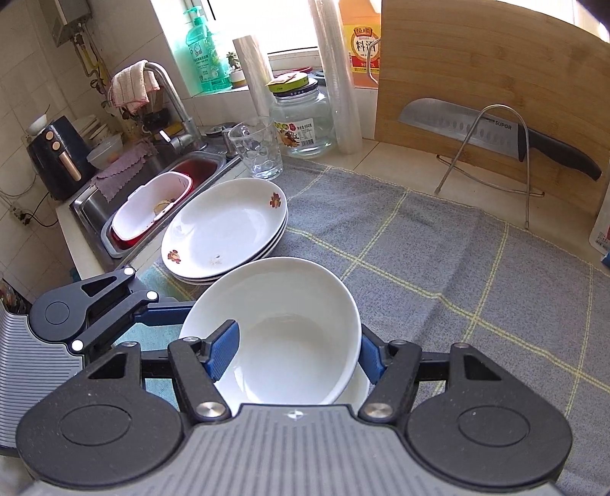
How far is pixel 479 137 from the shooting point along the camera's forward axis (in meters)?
0.284

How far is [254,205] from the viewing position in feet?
1.327

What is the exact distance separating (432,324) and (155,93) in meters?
1.041

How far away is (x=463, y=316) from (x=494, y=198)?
0.210 m

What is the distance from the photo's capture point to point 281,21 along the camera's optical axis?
1.775 ft

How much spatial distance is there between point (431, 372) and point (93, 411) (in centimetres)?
9.8

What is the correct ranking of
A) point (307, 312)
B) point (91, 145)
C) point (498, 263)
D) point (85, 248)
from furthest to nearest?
point (91, 145), point (85, 248), point (498, 263), point (307, 312)

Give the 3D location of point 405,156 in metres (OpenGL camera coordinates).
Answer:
(0.192, 0.183, -0.444)

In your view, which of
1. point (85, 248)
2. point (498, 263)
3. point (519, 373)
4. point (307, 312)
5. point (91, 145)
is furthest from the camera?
point (91, 145)

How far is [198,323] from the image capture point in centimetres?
15.3

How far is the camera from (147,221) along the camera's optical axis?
0.643 m

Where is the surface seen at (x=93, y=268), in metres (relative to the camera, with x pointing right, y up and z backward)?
(-0.411, -0.013, -0.470)

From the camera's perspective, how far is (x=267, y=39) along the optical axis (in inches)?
23.98

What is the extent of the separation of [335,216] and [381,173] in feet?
0.422

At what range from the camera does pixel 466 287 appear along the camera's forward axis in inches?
10.54

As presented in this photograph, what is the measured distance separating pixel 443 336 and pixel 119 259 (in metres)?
0.549

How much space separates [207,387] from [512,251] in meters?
0.361

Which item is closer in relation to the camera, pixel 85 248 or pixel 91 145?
pixel 85 248

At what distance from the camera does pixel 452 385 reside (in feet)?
0.204

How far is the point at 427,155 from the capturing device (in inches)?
17.09

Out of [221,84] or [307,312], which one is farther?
[221,84]

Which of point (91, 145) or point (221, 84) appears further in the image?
point (91, 145)

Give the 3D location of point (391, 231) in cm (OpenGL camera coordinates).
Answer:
(12.2, 3.9, -34.4)
